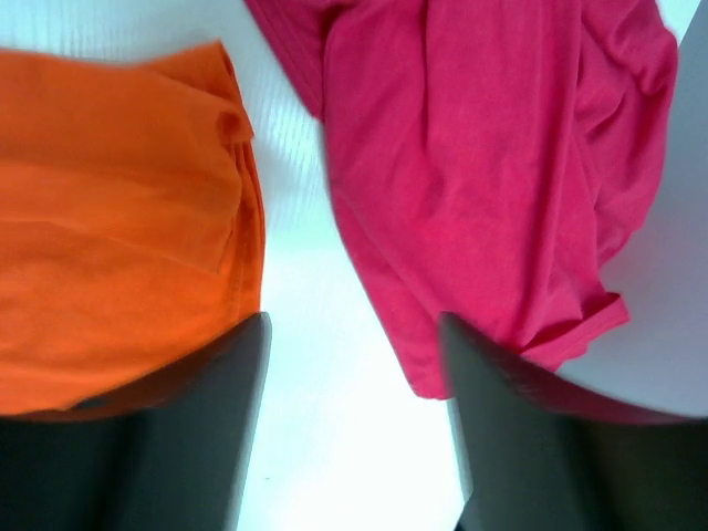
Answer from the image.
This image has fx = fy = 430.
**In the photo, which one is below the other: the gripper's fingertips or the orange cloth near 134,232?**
the gripper's fingertips

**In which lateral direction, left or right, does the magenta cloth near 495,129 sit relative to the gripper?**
right

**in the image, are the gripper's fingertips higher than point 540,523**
yes

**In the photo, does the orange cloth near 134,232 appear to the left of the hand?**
yes

